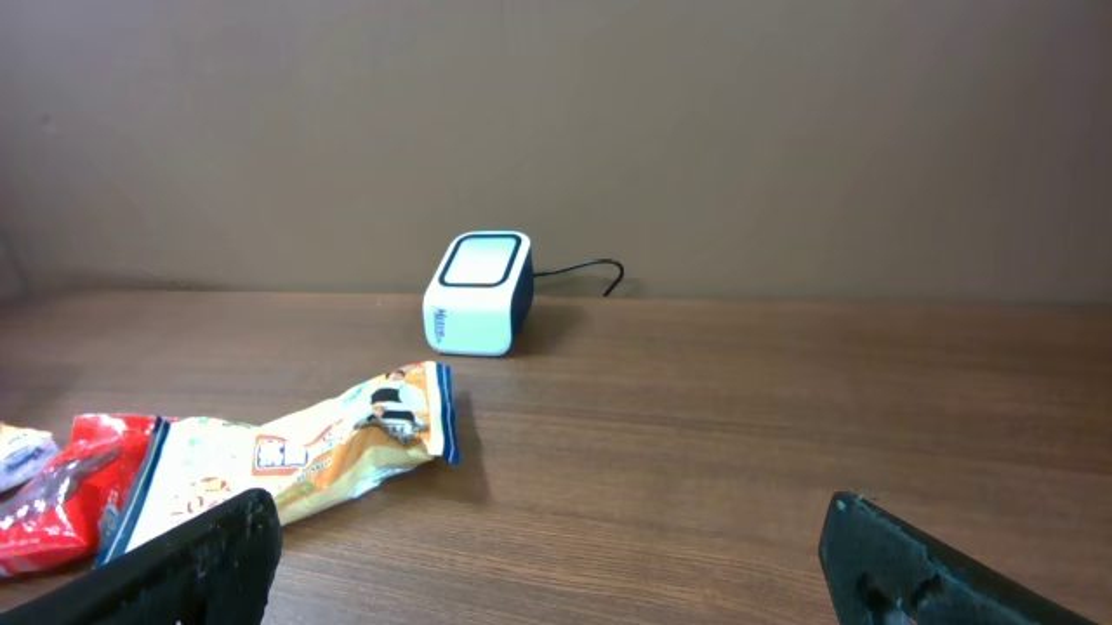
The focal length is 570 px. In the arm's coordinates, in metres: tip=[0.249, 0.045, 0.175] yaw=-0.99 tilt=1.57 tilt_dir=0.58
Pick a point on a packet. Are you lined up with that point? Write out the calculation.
Packet: pixel (322, 453)
Where the gripper would land, going straight down: below the image
Error right in the image ≈ -0.159 m
Error up in the image ≈ 0.214 m
Image right, in the arm's axes = (cos(yaw), sin(yaw)) = (cos(-0.99), sin(-0.99)) = (0.549, -0.836)
Image up, in the arm's axes = (-sin(yaw), cos(yaw)) = (0.836, 0.549)
Move = error right × image right + error up × image up = -0.159 × (0.549, -0.836) + 0.214 × (0.836, 0.549) = (0.092, 0.250) m
Target = tip + move = (0.249, 0.045) + (0.092, 0.250) = (0.341, 0.295) m
Length of the move = √(0.092² + 0.250²) = 0.266 m
Lined up (within 0.02 m)? 0.266 ≥ 0.02, so no
